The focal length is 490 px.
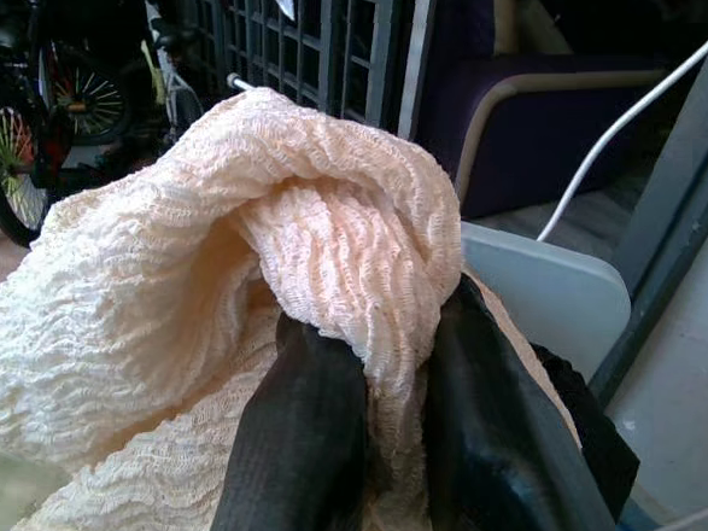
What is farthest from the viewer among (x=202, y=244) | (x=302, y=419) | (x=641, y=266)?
(x=641, y=266)

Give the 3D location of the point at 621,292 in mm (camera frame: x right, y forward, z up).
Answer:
(201, 368, -20)

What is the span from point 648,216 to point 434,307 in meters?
0.711

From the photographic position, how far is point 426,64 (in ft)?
4.025

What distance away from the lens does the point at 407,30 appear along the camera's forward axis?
1.164 meters

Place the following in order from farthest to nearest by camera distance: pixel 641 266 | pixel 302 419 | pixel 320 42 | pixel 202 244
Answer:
1. pixel 320 42
2. pixel 641 266
3. pixel 202 244
4. pixel 302 419

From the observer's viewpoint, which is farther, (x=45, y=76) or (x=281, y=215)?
(x=45, y=76)

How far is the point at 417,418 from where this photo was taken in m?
0.067

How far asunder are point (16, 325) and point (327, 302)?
2.40 inches

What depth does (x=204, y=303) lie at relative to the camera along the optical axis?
0.287 feet

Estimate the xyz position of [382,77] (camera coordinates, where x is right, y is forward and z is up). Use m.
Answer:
(0.068, 1.155, 0.443)

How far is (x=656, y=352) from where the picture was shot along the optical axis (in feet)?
2.441

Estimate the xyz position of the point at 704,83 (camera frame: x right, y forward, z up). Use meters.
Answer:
(0.406, 0.571, 0.210)

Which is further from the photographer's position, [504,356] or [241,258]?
[241,258]

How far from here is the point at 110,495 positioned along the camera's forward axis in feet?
0.286

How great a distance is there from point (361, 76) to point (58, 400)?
4.090 ft

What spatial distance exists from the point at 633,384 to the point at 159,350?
86.5cm

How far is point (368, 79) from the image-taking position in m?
1.183

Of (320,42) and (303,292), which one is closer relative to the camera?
(303,292)

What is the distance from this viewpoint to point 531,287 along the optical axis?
1.253 ft

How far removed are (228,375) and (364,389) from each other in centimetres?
4.1

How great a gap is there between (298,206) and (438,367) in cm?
3.0

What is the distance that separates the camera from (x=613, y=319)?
372 mm
